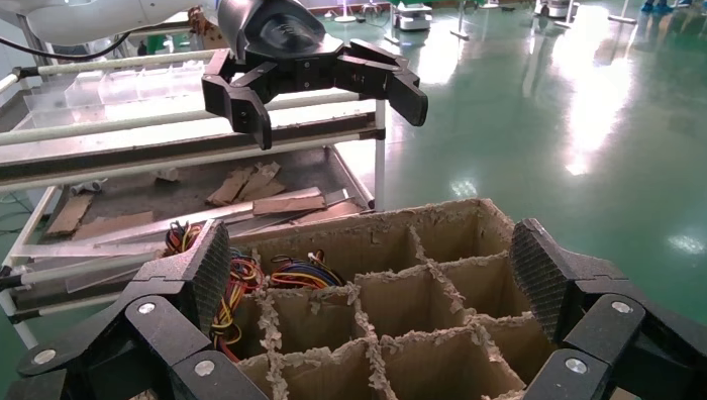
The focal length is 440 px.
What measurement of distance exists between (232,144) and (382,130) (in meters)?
0.404

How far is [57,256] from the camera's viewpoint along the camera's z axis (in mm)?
1285

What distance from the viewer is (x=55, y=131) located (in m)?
0.984

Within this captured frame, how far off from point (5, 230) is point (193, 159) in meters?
1.829

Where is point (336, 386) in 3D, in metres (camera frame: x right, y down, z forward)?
(-0.015, 0.169, 0.395)

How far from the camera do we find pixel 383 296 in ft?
1.559

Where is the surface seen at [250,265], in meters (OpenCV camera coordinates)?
(-0.111, 0.070, 0.472)

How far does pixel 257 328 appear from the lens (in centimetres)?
44.6

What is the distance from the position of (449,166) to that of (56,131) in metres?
2.343

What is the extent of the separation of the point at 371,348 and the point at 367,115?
91.0cm

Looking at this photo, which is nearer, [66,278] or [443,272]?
[443,272]

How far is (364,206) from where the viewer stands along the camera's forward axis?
1513 mm

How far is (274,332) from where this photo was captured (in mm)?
399

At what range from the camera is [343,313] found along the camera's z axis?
1.521 ft

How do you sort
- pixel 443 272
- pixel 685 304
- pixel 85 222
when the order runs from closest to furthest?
pixel 443 272, pixel 85 222, pixel 685 304

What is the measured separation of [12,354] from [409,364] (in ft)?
6.337

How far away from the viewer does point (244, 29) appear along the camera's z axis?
34.8 cm

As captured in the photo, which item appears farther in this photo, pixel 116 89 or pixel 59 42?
pixel 116 89

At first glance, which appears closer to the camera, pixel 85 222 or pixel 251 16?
pixel 251 16

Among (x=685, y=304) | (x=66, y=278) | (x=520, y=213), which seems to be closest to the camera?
(x=66, y=278)

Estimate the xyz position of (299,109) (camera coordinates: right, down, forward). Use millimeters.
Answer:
(-153, -254, 1242)

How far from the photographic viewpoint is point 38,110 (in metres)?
1.313

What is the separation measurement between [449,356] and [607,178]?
9.110ft
